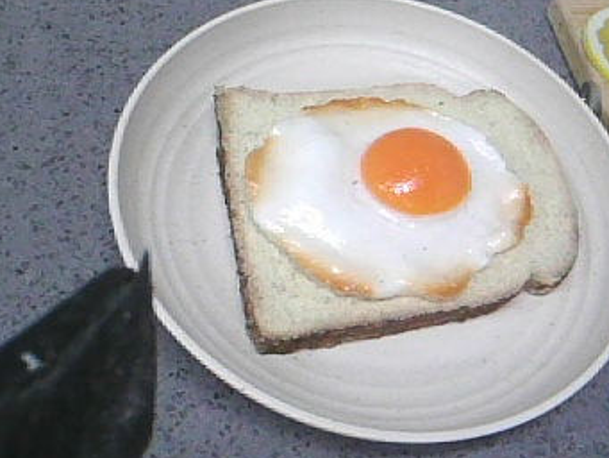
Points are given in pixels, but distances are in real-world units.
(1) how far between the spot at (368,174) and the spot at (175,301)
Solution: Estimated: 8.2cm.
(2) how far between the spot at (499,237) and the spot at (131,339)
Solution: Estimated: 24.1cm.
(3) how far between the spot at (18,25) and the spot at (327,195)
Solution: Estimated: 15.8cm.
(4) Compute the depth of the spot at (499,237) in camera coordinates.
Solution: That's 32.4cm.
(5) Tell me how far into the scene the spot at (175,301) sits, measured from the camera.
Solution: The depth is 30.1cm.
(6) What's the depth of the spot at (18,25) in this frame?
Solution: The depth is 37.5cm.
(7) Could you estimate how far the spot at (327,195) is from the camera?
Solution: That's 31.6cm.
